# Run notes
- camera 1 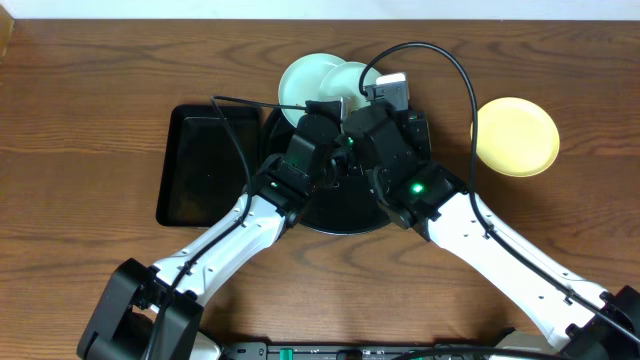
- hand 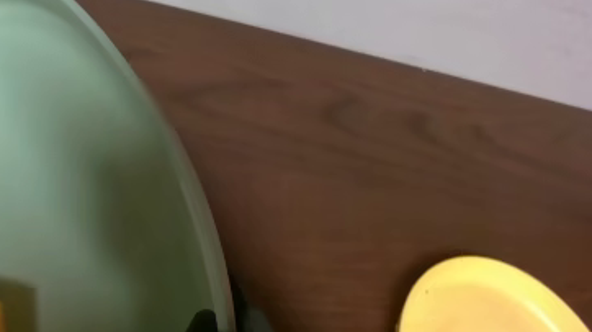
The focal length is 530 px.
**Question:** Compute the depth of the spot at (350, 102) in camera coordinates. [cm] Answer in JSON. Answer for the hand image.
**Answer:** {"result_cm": 51.3}

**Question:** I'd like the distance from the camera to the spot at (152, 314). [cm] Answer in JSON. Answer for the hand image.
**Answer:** {"result_cm": 11.2}

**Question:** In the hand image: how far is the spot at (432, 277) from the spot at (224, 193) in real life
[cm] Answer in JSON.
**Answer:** {"result_cm": 16.7}

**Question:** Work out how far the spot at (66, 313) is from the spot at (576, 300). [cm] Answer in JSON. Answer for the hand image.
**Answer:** {"result_cm": 47.4}

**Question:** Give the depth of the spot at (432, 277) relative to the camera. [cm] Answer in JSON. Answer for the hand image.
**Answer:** {"result_cm": 41.4}

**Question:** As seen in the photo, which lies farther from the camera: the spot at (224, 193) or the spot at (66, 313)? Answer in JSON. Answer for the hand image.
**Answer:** {"result": "spot at (224, 193)"}

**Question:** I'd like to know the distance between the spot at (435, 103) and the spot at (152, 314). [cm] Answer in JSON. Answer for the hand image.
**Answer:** {"result_cm": 49.2}

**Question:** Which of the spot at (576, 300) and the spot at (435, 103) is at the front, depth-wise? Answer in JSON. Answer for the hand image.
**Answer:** {"result": "spot at (576, 300)"}

